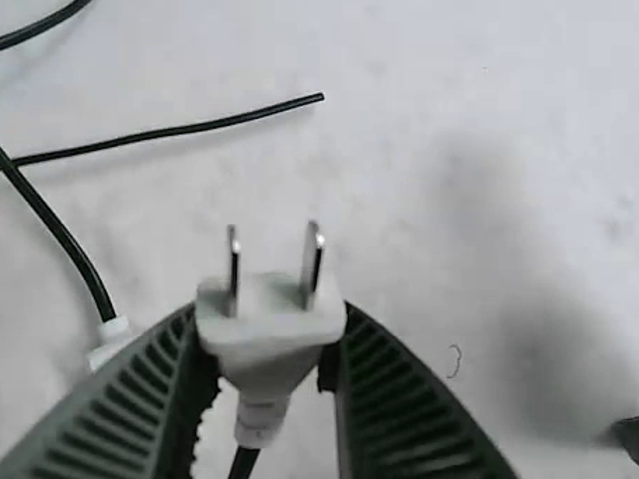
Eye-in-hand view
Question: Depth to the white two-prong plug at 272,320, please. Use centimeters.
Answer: ~11.9 centimeters

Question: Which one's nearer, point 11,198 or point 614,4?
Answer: point 11,198

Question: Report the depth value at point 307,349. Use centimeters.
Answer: ~12.0 centimeters

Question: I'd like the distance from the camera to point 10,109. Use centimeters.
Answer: ~24.0 centimeters

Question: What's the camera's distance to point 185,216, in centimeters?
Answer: ~25.3 centimeters

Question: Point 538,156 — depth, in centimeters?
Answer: ~29.7 centimeters

